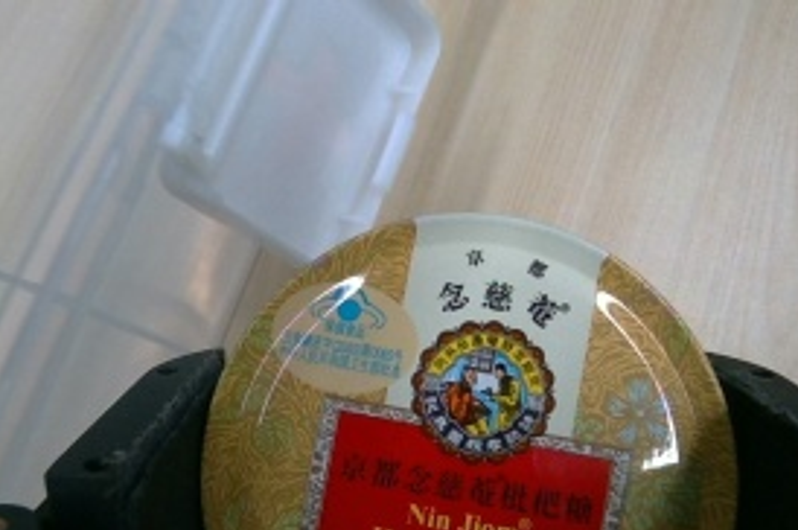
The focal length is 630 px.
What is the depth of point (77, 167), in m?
0.21
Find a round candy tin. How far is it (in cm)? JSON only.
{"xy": [470, 481], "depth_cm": 7.7}
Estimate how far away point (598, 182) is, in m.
0.21
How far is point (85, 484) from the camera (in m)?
0.06
